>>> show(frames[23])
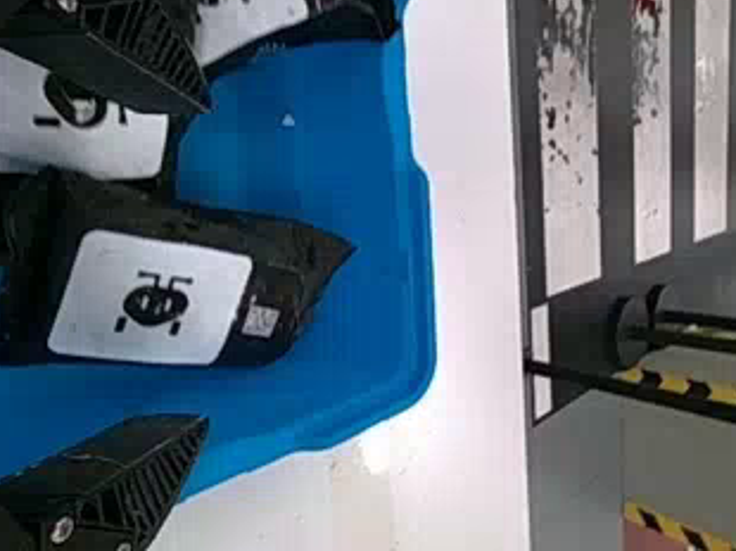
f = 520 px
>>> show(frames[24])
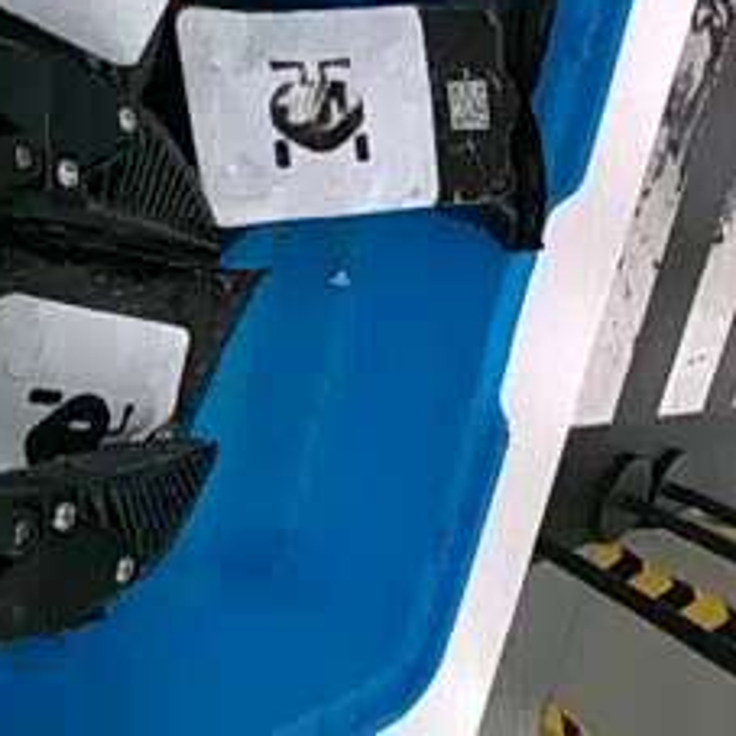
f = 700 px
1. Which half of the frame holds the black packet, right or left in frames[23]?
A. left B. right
A.
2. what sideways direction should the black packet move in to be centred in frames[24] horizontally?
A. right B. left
B.
